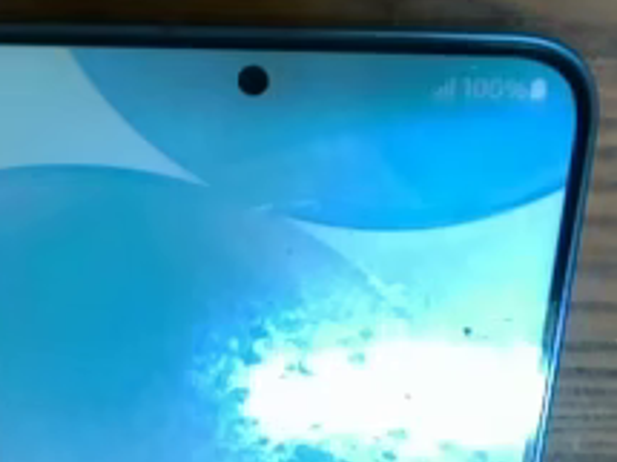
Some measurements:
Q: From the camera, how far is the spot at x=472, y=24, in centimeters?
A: The depth is 10.9cm.
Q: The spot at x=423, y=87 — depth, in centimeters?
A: I'd say 10.1cm.
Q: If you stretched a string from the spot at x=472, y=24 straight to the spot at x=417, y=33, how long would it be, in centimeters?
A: Around 0.7cm.
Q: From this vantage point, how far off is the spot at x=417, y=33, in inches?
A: The camera is 4.2in from the spot at x=417, y=33.
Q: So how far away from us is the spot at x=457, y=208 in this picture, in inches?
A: I'd estimate 4.2in.
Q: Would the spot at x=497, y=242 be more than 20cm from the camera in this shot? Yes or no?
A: no
